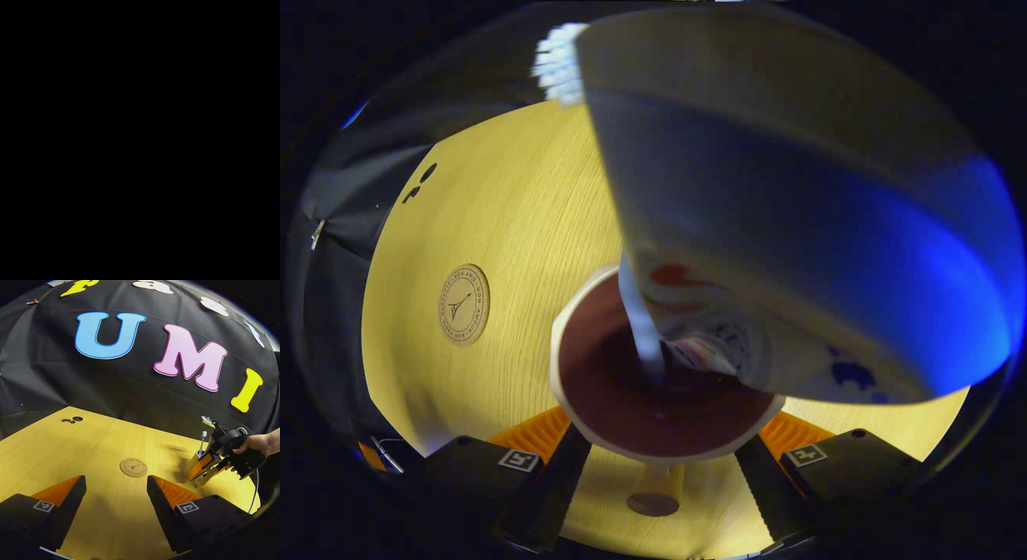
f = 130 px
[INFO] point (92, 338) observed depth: 42.7 centimeters
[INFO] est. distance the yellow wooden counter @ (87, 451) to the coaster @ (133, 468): 16.1 centimeters
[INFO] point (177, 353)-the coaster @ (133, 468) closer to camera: The coaster @ (133, 468)
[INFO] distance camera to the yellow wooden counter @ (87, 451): 36.6 centimeters
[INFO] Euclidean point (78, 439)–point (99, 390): 31.1 centimeters
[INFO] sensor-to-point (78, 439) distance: 40.8 centimeters
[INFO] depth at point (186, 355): 48.7 centimeters
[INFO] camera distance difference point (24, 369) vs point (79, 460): 8.2 centimeters
